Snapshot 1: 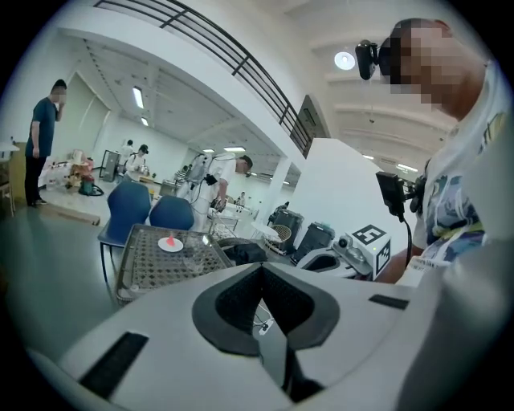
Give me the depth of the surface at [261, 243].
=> 9.8 ft.
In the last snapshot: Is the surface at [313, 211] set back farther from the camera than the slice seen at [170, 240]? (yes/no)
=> Yes.
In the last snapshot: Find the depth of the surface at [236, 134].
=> Somewhere near 10.3 ft.
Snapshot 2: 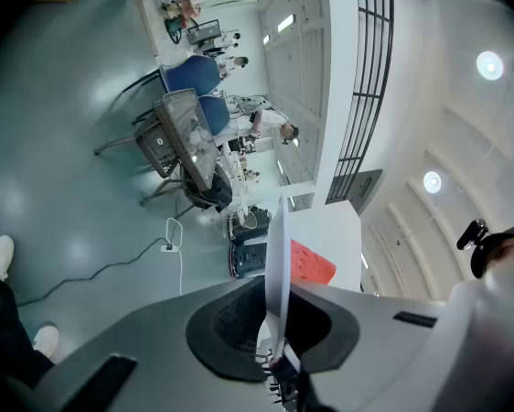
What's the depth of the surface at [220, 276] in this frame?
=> I'd say 6.9 ft.
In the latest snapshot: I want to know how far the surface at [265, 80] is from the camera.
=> The depth is 16.1 ft.
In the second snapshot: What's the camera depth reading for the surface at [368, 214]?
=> Somewhere near 16.2 ft.
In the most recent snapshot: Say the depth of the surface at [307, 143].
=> It's about 11.8 ft away.
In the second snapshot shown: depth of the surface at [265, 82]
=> 16.3 ft, roughly.
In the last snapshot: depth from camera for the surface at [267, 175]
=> Maybe 23.9 ft.
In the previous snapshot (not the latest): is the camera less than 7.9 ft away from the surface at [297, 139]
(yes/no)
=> No.
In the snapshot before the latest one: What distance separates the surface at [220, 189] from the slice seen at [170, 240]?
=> They're about 2.5 ft apart.
